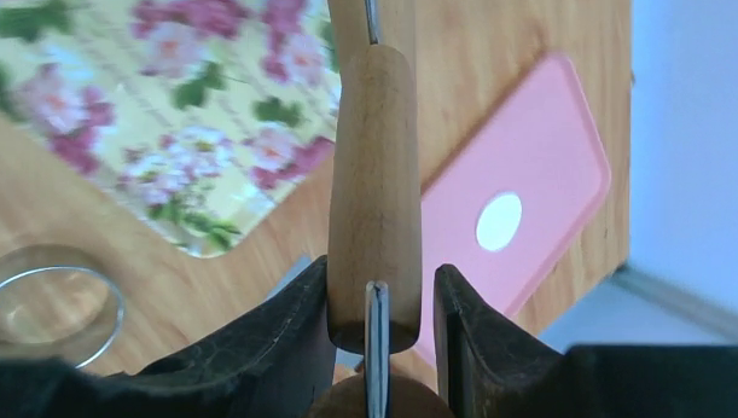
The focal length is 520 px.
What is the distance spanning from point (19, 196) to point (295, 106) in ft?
0.552

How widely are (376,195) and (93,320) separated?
0.282 metres

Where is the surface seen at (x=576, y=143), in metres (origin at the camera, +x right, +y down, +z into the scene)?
(0.228, -0.072, 0.553)

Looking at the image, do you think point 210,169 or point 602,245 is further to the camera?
point 602,245

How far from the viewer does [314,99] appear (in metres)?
0.369

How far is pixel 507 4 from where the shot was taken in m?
0.443

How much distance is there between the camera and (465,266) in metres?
0.517

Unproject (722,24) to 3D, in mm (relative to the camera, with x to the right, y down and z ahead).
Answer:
(348, -181, 480)

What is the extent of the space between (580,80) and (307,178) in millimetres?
323

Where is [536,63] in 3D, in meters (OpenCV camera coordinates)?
(0.161, -0.140, 0.485)

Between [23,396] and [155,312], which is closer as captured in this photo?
[23,396]

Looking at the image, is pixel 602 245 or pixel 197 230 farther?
pixel 602 245

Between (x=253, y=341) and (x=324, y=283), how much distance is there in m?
0.036

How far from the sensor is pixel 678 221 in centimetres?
63.1

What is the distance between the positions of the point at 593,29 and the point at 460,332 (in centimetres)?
51.4

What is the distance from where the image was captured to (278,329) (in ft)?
0.316

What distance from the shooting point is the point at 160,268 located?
0.354m

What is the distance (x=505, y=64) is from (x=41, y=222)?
1.233 feet

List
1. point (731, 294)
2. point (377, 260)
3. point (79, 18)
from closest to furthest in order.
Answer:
point (377, 260), point (79, 18), point (731, 294)

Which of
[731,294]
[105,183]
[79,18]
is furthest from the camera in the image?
[731,294]

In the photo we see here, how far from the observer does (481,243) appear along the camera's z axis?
1.703 ft

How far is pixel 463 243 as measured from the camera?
19.84 inches

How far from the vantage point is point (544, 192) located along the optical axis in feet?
1.798
